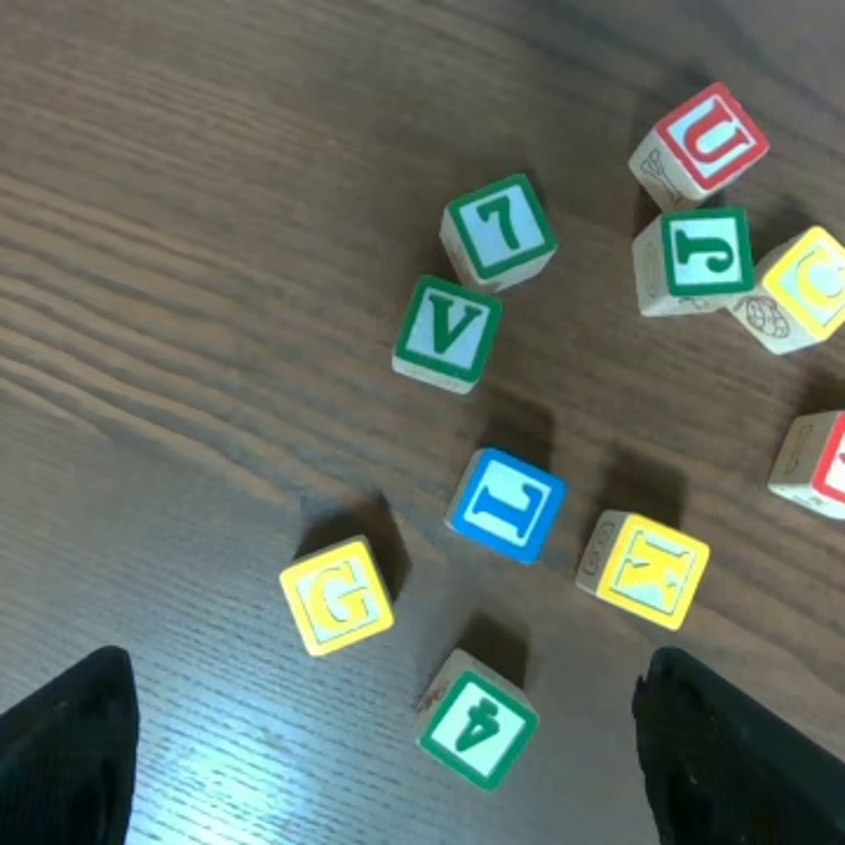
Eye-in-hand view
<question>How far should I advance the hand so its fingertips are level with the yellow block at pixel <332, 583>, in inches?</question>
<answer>About 5.1 inches.</answer>
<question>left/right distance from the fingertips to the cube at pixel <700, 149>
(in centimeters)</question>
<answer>Right 11.1 centimeters.</answer>
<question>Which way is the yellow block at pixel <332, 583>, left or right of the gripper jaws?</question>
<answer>Left.</answer>
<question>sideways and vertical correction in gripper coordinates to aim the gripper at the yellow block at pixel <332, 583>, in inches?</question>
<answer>Left 0.6 inches, down 3.3 inches.</answer>
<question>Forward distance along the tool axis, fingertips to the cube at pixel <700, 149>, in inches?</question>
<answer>About 8.1 inches.</answer>
